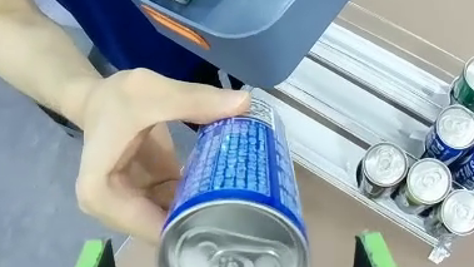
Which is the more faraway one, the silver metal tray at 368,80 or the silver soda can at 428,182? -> The silver metal tray
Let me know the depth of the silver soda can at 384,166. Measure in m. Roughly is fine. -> About 0.49 m
